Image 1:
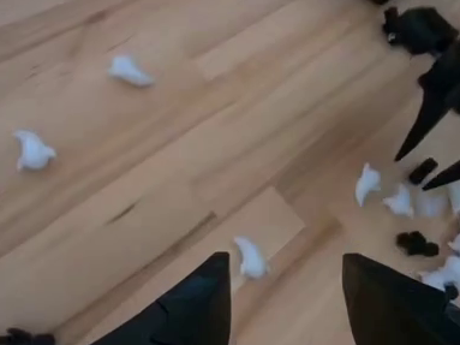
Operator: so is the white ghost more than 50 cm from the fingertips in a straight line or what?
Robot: nope
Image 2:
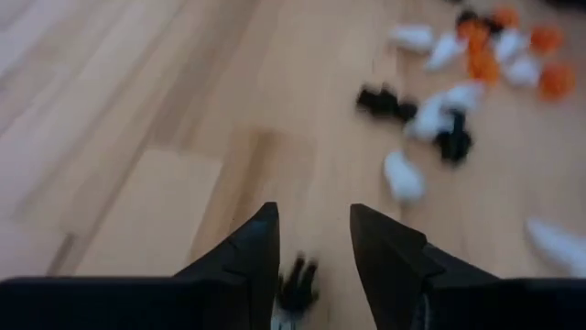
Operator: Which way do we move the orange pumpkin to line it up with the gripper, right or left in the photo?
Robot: left
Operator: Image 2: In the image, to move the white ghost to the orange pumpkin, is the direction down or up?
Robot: up
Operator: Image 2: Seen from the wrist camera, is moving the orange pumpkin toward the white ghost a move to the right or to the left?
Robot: left
